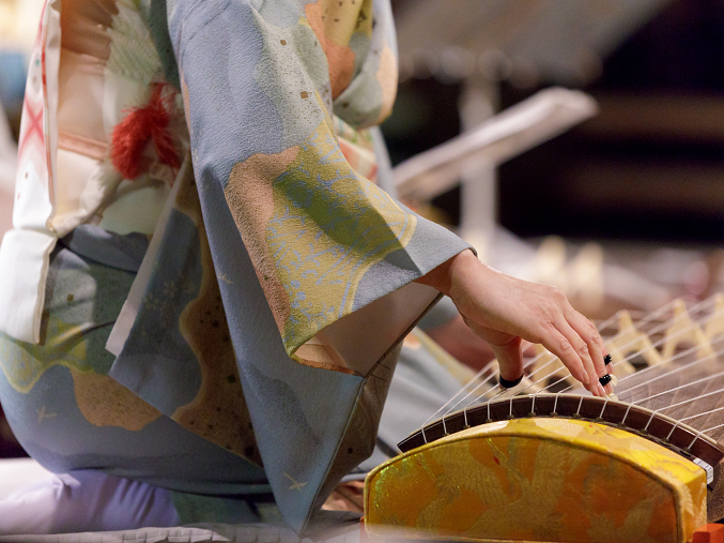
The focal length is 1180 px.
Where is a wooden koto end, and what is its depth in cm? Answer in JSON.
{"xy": [578, 410], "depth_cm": 86.8}
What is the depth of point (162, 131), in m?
1.014
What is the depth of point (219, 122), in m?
0.885
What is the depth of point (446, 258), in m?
0.853
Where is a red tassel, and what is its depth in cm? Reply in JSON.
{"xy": [142, 135], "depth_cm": 101.4}
